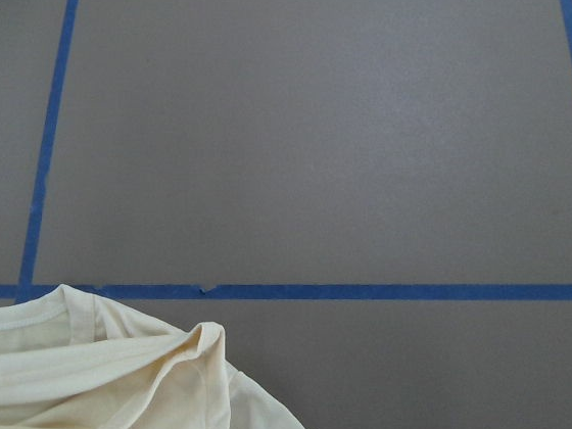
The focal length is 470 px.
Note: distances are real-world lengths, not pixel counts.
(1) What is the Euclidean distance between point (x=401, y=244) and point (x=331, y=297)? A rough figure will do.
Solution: Looks like 6 centimeters.
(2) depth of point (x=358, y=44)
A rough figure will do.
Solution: About 37 centimeters from the camera.
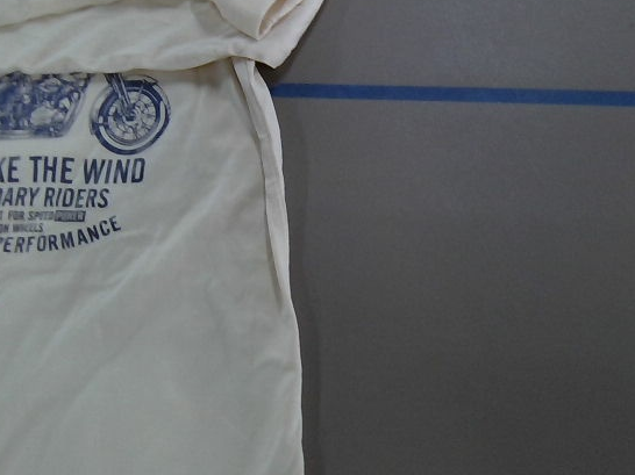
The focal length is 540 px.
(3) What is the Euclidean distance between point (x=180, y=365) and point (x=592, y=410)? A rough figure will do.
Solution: Looks like 23 centimeters.
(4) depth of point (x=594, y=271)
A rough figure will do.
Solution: About 30 centimeters from the camera.
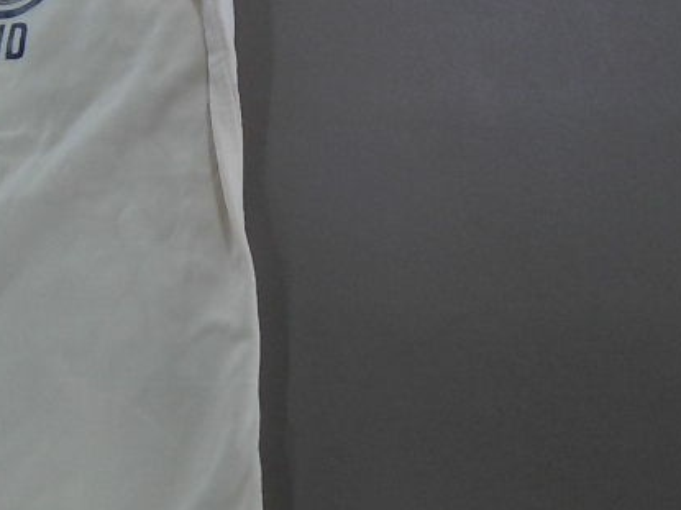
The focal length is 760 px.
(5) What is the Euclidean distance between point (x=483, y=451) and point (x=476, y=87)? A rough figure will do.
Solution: Looks like 14 centimeters.
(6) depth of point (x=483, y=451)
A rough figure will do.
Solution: About 28 centimeters from the camera.
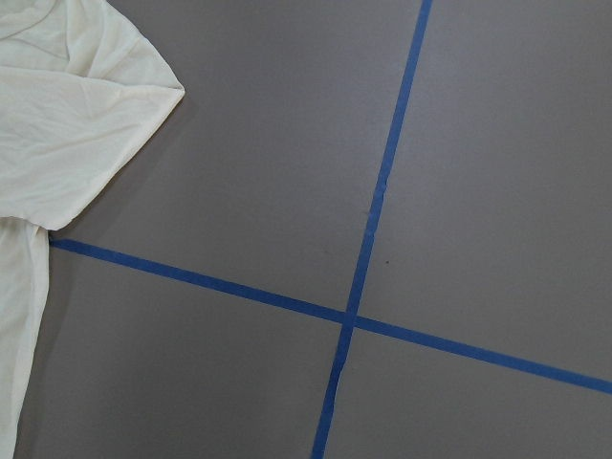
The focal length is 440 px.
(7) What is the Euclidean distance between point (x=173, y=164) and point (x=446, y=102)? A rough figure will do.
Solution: Looks like 26 centimeters.
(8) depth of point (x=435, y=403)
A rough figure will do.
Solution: About 37 centimeters from the camera.
